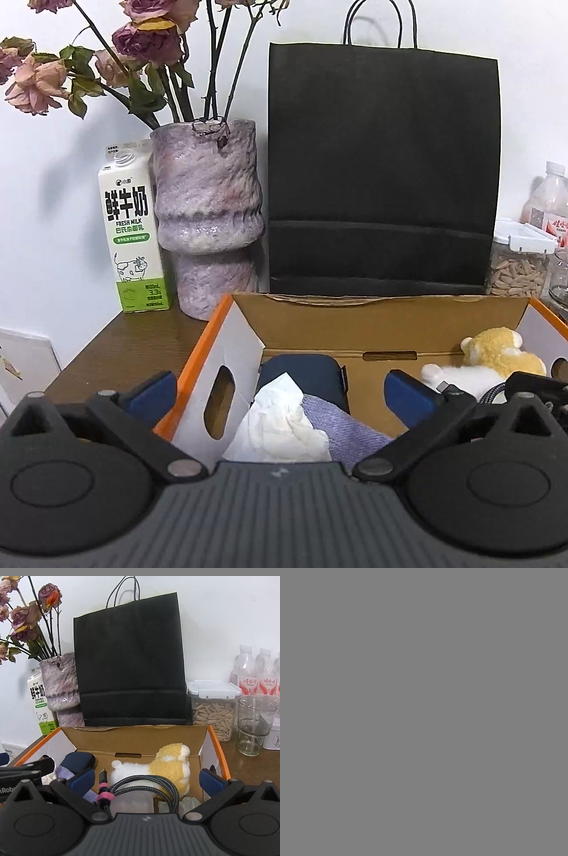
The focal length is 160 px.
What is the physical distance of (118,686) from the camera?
348 millimetres

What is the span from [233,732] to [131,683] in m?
0.26

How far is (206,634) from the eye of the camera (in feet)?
1.13

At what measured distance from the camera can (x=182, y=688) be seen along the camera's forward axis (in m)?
0.30

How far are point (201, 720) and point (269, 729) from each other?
15.6 centimetres

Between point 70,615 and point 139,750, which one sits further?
point 70,615

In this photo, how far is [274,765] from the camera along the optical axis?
22.4 centimetres

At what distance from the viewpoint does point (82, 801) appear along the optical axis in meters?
0.06

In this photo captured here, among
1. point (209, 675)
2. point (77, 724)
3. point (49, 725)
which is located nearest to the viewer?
point (209, 675)

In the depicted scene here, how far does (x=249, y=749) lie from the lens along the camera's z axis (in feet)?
0.89

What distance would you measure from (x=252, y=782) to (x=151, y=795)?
0.611 ft

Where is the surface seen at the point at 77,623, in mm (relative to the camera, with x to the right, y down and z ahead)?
(-151, -224, 315)

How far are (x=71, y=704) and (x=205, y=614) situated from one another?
16.39 inches

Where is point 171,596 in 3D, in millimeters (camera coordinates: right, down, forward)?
(54, -225, 233)

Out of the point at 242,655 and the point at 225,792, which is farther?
the point at 242,655

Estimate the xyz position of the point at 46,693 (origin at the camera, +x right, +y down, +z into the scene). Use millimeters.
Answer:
(-258, -66, 386)

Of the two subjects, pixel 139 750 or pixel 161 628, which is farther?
pixel 139 750

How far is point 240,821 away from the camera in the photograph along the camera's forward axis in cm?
4.1

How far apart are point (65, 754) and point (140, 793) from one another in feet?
0.76

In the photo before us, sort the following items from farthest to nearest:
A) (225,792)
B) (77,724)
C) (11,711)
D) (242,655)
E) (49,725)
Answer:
1. (11,711)
2. (49,725)
3. (77,724)
4. (242,655)
5. (225,792)

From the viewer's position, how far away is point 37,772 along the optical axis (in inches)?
4.08

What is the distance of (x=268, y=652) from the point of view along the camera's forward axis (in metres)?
0.28

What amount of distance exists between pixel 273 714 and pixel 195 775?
0.21m
